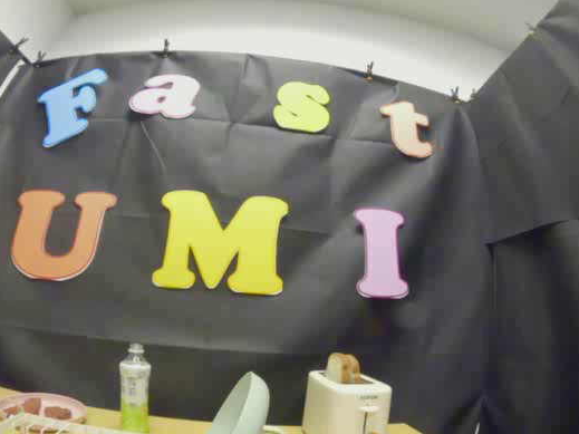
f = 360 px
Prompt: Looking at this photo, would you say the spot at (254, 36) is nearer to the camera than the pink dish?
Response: no

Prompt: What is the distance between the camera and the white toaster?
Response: ~52.8 centimeters

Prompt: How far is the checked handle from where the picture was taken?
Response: no checked handle in this image

